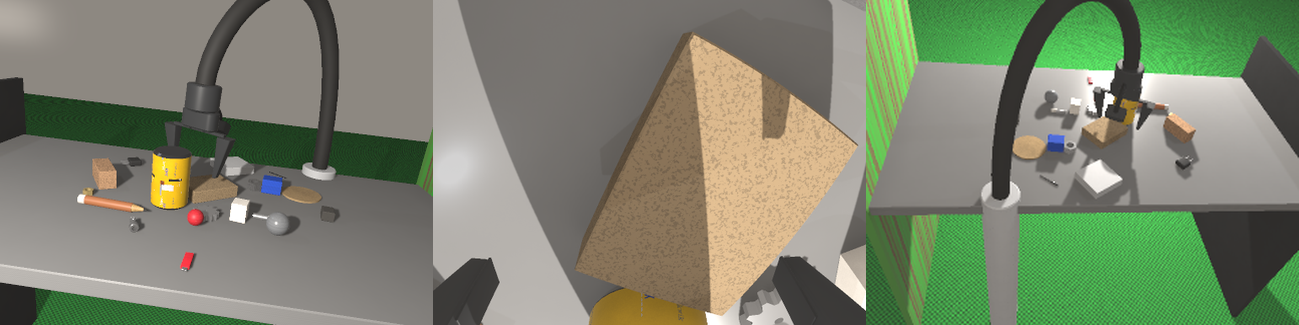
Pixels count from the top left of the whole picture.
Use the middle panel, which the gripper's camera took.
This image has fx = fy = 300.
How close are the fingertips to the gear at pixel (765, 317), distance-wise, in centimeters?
11.8
